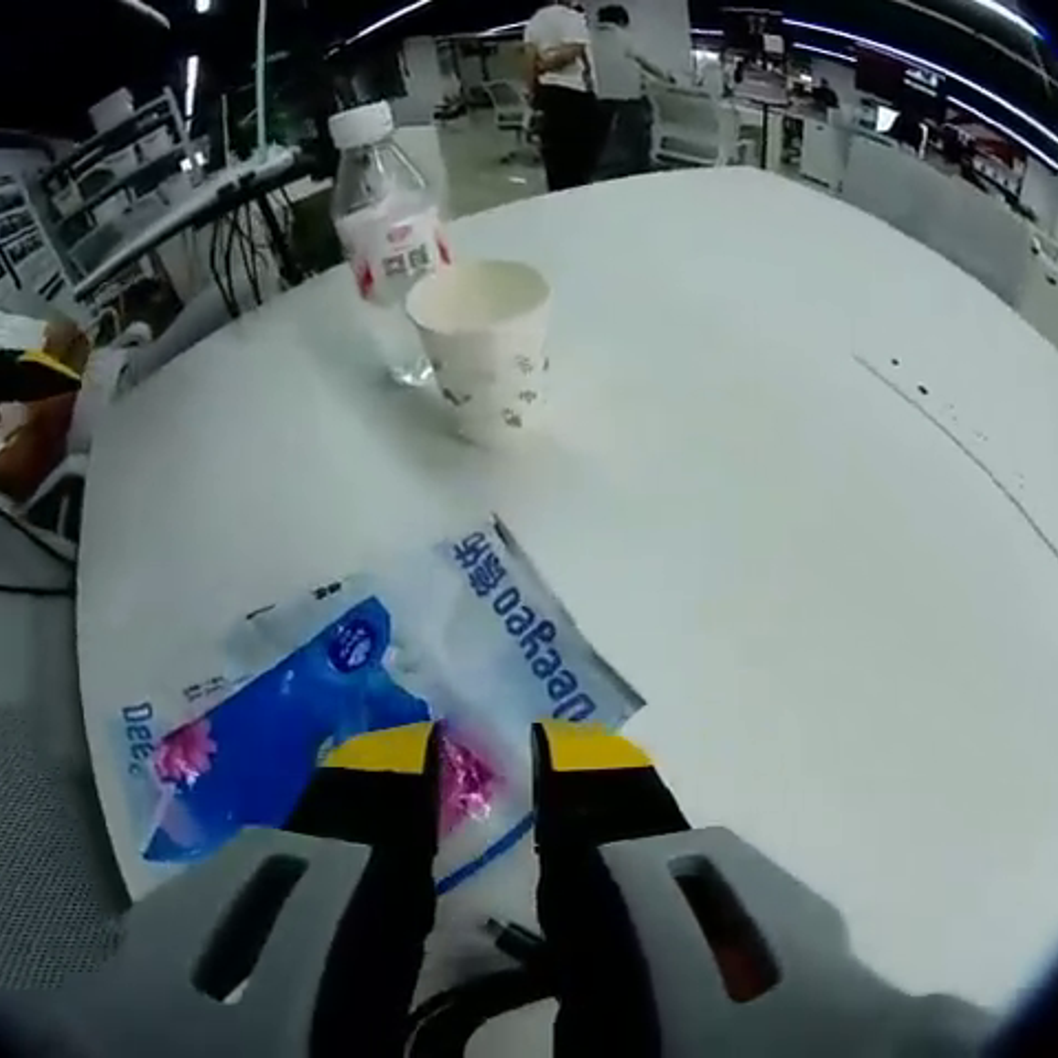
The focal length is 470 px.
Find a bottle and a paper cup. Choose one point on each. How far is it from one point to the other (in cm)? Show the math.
Bottle: at (386, 203), depth ≈ 19.2 cm
Paper cup: at (479, 314), depth ≈ 19.5 cm
Gap in the image plane ≈ 8.0 cm
Depth gap = 19.5 − 19.2 = 0.3 cm
Total distance = √(gap in the image plane² + depth gap²) = √(8.0² + 0.3²) = 8.0 cm
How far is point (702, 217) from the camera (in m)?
0.426
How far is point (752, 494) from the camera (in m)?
0.201
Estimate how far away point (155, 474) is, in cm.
29.4
